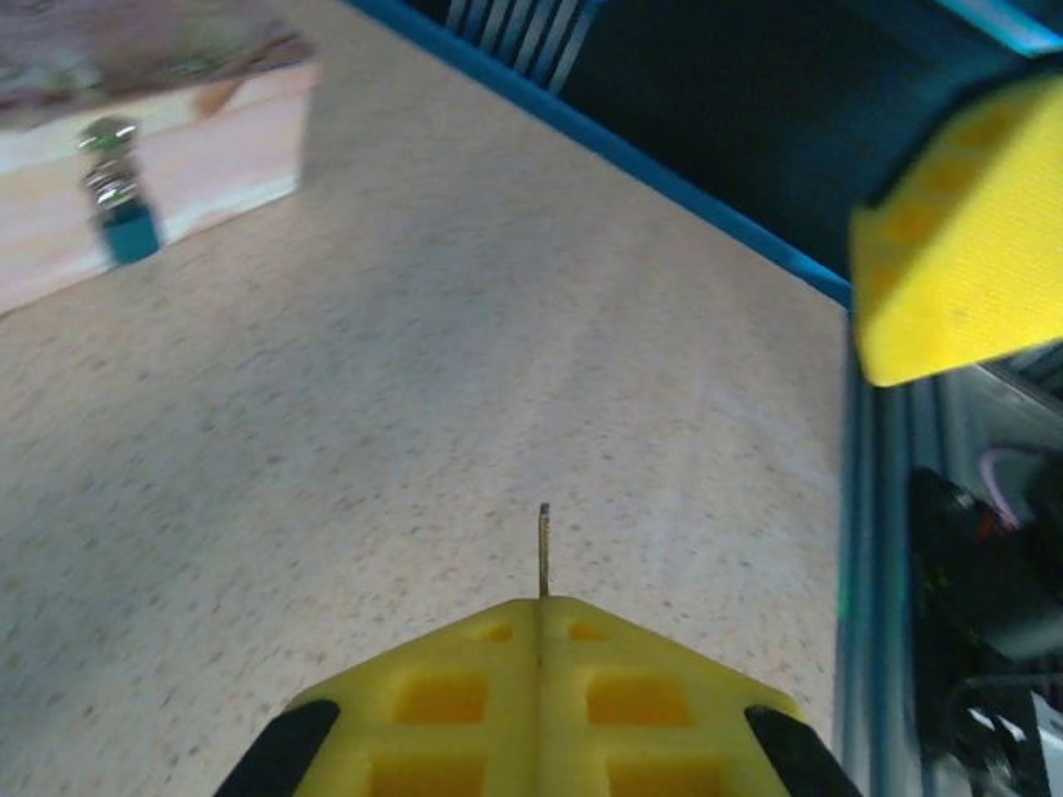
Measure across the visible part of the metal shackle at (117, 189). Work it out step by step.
Actual size ≈ 2.1 cm
Edge pixels: (90, 195), (141, 185)
Size in the image = √((141 - 90)² + (195 - 185)²) = 52 px
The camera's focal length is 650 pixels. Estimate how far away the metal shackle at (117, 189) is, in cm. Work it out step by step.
Depth = focal length × actual size / size in the image = 650 × 2.1 / 52 = 26.2 cm
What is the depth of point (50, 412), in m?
0.256
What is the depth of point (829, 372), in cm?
49.0
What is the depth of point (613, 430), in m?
0.368
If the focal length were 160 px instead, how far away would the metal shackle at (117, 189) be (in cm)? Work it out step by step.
Depth = focal length × actual size / size in the image = 160 × 2.1 / 52 = 6.5 cm
